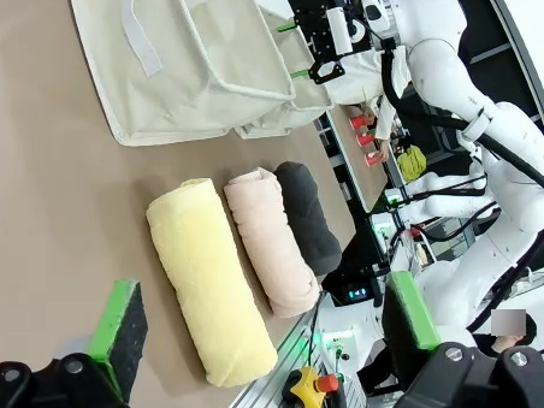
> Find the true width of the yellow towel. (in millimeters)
Around 73 mm
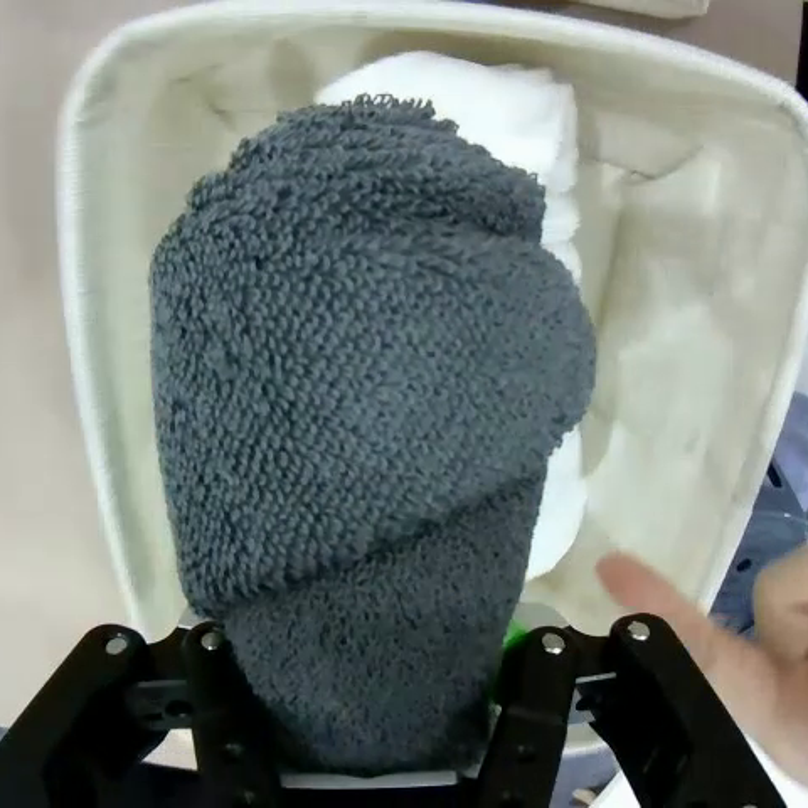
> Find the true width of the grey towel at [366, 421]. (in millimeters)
Around 63 mm
